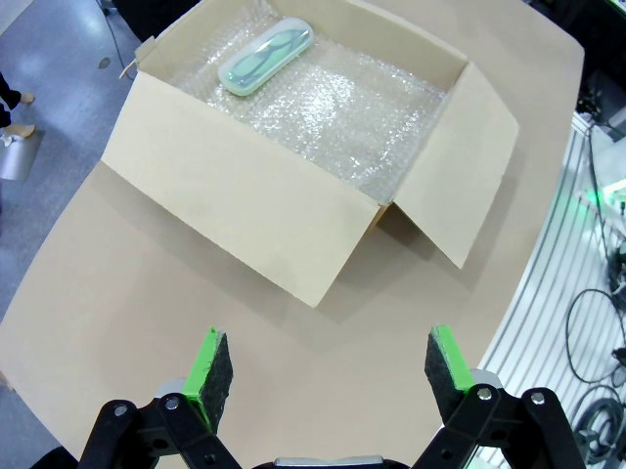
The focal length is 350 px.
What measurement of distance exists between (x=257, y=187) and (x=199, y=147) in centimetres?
8.3

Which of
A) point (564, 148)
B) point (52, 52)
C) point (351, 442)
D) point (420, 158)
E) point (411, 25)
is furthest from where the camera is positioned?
point (52, 52)

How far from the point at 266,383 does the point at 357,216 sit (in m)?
0.219

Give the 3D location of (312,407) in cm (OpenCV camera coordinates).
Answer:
(0.0, 19.6, 38.2)

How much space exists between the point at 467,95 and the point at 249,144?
0.262 meters

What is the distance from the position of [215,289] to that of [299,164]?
183mm

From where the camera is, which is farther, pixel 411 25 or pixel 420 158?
pixel 411 25

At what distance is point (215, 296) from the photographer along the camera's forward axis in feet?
1.345

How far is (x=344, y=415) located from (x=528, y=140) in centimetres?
49.0

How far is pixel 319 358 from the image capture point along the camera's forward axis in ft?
1.303

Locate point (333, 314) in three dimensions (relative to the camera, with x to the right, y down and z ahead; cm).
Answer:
(2.4, 8.7, 41.0)

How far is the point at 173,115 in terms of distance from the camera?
367mm

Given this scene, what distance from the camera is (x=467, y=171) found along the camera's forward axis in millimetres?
370

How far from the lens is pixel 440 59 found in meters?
0.417

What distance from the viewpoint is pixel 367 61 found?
0.485 m

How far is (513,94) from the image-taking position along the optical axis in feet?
1.649

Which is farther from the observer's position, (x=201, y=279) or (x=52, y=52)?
(x=52, y=52)

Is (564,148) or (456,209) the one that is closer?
(456,209)

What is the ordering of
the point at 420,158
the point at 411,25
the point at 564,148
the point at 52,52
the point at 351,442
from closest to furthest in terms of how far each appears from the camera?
the point at 420,158 → the point at 351,442 → the point at 411,25 → the point at 564,148 → the point at 52,52

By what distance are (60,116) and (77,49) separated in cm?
57.2

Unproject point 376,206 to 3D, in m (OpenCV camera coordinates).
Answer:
(0.060, -0.031, 0.332)

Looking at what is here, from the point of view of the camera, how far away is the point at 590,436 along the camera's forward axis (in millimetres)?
447

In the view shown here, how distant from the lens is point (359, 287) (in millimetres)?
418
